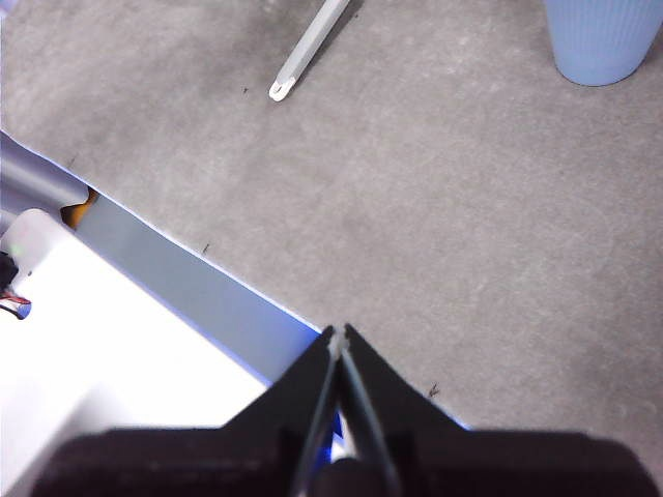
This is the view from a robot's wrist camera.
Find the difference in distance from the camera, the spot at pixel x=249, y=35 versus the spot at pixel x=452, y=249. Measure in cm.
Answer:
15.3 centimeters
Find the difference in distance from the camera, the spot at pixel x=6, y=48 versus the spot at pixel x=272, y=424. Measure in cm.
Answer:
57.2 centimeters
Find the difference in distance from the camera, the spot at pixel x=303, y=154 versus the spot at pixel x=543, y=412. Measure in cm.
Answer:
12.8 centimeters
Say the depth of the spot at pixel x=290, y=203. Measure in cm.
Answer:
38.1 centimeters
